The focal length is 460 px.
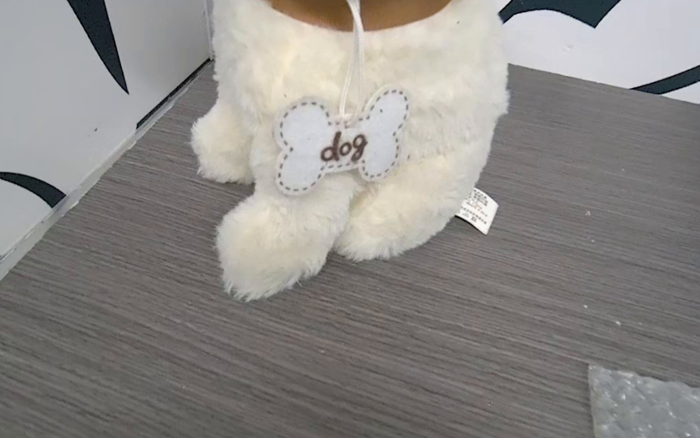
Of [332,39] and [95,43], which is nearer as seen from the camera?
[332,39]

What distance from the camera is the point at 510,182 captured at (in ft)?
0.947

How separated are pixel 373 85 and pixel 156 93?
293mm

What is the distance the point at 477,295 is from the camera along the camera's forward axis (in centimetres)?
22.1

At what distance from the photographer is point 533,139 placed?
0.330 m

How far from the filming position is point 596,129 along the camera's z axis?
13.77 inches

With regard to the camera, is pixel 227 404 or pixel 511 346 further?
pixel 511 346

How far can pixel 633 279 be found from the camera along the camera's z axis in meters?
0.244

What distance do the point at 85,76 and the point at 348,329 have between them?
264 millimetres

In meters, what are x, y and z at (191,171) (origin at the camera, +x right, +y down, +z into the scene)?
(-0.092, -0.025, 0.262)

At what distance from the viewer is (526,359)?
20.0 centimetres

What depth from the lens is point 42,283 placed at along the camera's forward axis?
0.196m

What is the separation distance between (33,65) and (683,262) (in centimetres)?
39.1

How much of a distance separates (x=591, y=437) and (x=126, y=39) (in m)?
0.379

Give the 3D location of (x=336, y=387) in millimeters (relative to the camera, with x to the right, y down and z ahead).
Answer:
(-6, 64, 178)

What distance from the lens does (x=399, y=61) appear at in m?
0.175

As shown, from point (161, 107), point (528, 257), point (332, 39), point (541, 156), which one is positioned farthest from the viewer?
point (161, 107)

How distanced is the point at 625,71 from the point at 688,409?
0.299m

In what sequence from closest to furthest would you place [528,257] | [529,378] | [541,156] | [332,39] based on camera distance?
1. [332,39]
2. [529,378]
3. [528,257]
4. [541,156]

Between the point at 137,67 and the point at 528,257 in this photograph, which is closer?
the point at 528,257

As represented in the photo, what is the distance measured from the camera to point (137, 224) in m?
0.228

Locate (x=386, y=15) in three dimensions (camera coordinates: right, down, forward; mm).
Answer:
(11, -63, 165)

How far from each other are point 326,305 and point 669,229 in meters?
0.203
